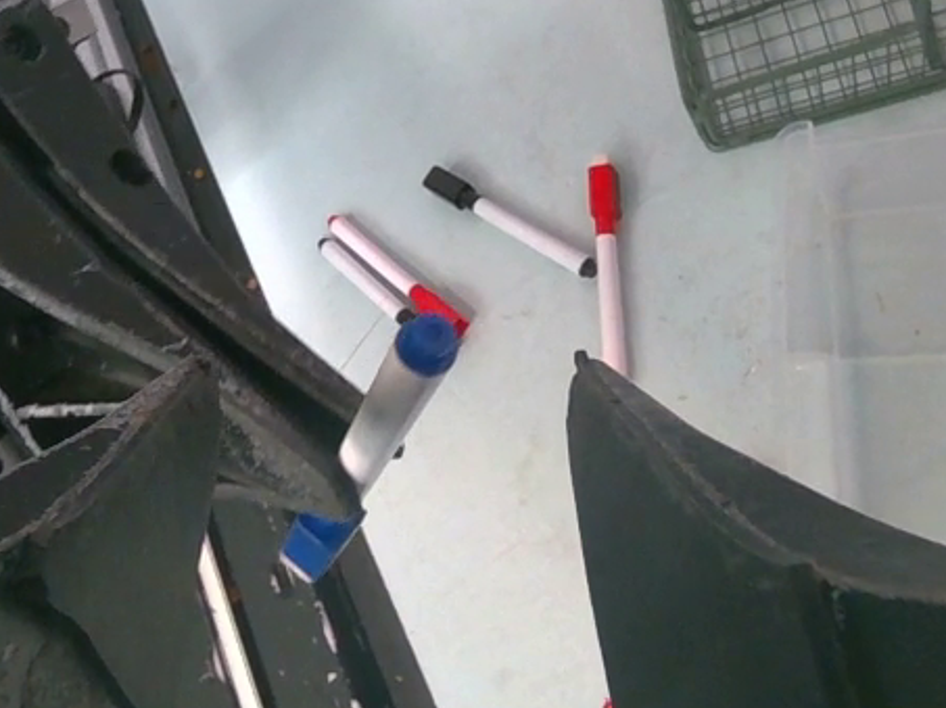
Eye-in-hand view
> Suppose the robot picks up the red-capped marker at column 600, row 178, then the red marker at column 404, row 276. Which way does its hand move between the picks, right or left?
left
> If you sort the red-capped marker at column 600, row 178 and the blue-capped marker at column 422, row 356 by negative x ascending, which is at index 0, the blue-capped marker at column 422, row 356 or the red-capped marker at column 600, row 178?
the red-capped marker
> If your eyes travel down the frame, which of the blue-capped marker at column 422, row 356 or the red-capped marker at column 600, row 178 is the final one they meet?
the blue-capped marker
